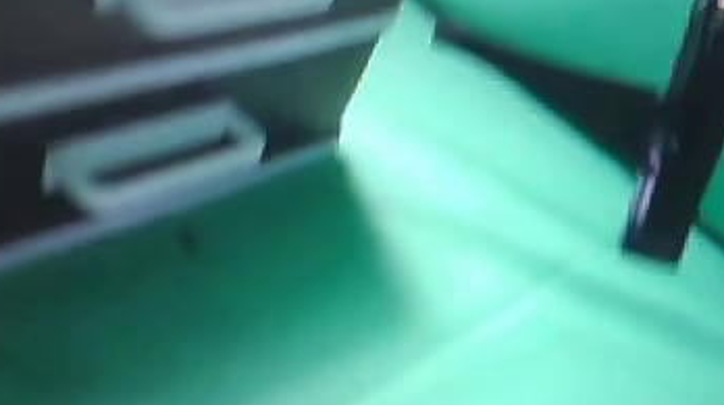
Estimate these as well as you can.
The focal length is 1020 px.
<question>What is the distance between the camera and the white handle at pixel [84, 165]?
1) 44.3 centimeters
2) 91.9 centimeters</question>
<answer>1)</answer>
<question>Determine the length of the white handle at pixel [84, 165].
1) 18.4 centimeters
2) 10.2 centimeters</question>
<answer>2)</answer>
